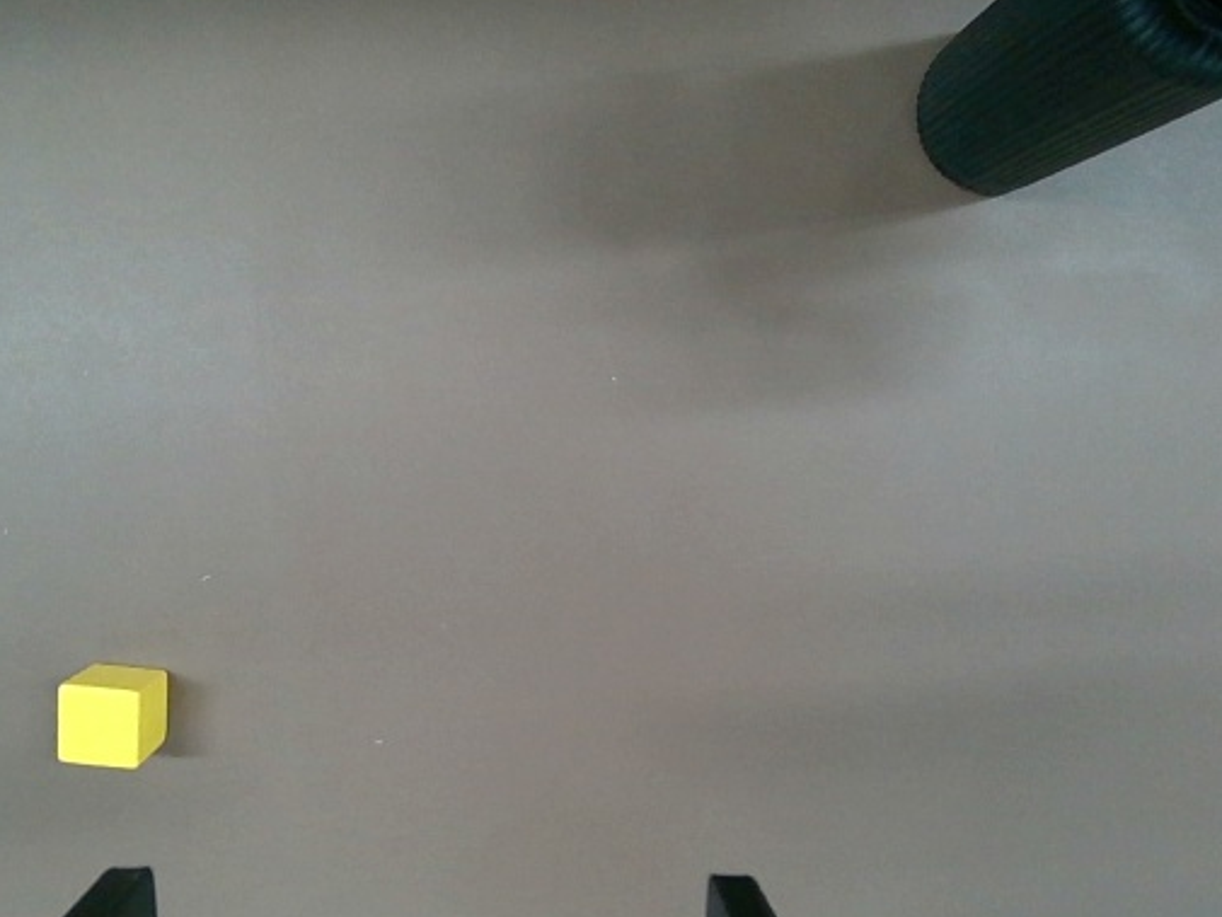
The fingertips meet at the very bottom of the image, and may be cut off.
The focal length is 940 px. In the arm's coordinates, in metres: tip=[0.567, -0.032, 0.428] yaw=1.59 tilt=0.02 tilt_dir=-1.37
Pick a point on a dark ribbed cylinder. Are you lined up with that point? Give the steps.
Dark ribbed cylinder: at (1078, 83)
Going straight down, the gripper lands at: (494, 570)
Offset right in the image ~ 0.258 m
Offset up in the image ~ 0.229 m
Image right, in the arm's axes = (cos(yaw), sin(yaw)) = (cos(1.59), sin(1.59)) = (-0.019, 1.000)
Image up, in the arm's axes = (-sin(yaw), cos(yaw)) = (-1.000, -0.019)
Move = offset right * image right + offset up * image up = 0.258 * (-0.019, 1.000) + 0.229 * (-1.000, -0.019) = (-0.234, 0.254) m
Goal = tip + move = (0.567, -0.032) + (-0.234, 0.254) = (0.333, 0.222) m
Length of the move = sqrt((-0.234)**2 + 0.254**2) = 0.345 m
Lined up (within 0.02 m)? 0.345 >= 0.02, so no
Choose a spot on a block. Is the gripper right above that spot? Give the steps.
Block: at (112, 714)
Going straight down, the gripper lands at: (494, 570)
Offset right in the image ~ -0.225 m
Offset up in the image ~ -0.076 m
Image right, in the arm's axes = (cos(yaw), sin(yaw)) = (cos(1.59), sin(1.59)) = (-0.019, 1.000)
Image up, in the arm's axes = (-sin(yaw), cos(yaw)) = (-1.000, -0.019)
Move = offset right * image right + offset up * image up = -0.225 * (-0.019, 1.000) + (-0.076) * (-1.000, -0.019) = (0.080, -0.224) m
Goal = tip + move = (0.567, -0.032) + (0.080, -0.224) = (0.647, -0.256) m
Length of the move = sqrt(0.080**2 + (-0.224)**2) = 0.238 m
Lined up (within 0.02 m)? 0.238 >= 0.02, so no
